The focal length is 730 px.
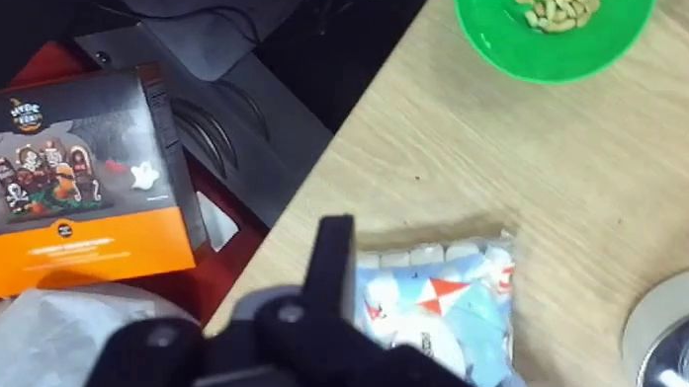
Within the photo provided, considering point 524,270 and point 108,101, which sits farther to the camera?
point 108,101

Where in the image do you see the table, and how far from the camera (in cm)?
[679,172], 63.6 cm

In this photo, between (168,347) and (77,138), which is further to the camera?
(77,138)

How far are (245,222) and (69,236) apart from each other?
20.8cm

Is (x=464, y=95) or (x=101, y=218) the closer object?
(x=464, y=95)

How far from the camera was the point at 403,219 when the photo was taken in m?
0.692

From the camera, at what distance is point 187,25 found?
643 mm

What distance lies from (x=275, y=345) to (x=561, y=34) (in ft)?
1.819

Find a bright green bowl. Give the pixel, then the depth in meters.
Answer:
(625,19), 0.558 meters

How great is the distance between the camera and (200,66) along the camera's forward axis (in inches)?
25.74

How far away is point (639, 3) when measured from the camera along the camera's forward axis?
545mm

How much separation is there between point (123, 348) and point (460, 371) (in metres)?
0.576

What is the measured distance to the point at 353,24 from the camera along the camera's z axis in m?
1.356

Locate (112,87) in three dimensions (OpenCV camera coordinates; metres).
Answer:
(-0.264, -0.123, 0.860)

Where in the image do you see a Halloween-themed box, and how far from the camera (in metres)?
(48, 185), 0.909 metres

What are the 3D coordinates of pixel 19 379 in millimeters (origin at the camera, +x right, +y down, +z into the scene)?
(-355, 204, 857)

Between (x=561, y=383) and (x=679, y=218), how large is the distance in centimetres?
20.5

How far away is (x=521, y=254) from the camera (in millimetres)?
685

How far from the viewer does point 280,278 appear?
0.732 metres

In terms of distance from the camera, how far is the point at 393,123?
2.184 ft
